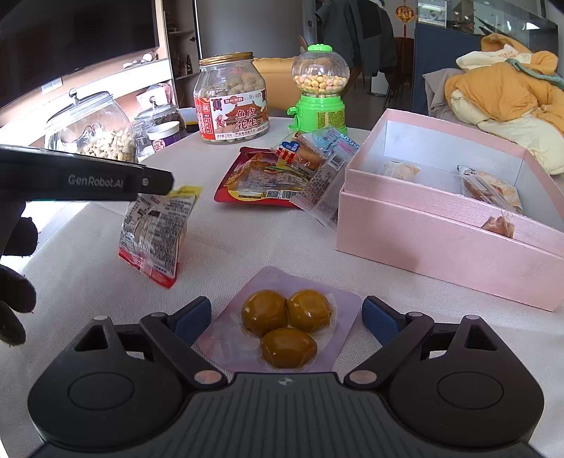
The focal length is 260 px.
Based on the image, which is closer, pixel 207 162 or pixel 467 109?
pixel 207 162

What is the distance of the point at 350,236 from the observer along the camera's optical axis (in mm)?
179

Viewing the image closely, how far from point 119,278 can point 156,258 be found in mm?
56

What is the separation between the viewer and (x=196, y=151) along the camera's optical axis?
1.216 feet

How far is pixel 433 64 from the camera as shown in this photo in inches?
41.84

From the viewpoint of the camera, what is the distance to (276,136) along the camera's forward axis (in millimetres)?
392

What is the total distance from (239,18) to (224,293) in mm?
3785

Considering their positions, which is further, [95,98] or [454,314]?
[95,98]

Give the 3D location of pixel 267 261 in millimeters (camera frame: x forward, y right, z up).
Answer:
(189, -13, -18)

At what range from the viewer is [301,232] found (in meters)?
0.21

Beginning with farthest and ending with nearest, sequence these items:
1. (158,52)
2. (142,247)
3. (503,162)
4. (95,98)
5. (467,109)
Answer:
(158,52), (467,109), (95,98), (503,162), (142,247)

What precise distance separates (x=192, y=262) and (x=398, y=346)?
0.538 ft

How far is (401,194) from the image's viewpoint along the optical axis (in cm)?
14.3

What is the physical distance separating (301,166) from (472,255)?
7.32 inches

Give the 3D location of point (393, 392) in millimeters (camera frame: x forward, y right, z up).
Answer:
(48, 24, -35)

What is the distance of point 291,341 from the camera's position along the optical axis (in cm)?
11.3

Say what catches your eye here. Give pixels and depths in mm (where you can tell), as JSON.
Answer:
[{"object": "worktop", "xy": [247, 247], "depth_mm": 202}, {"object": "clear-and-red snack packet", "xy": [155, 229]}]

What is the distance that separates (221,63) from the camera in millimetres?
321
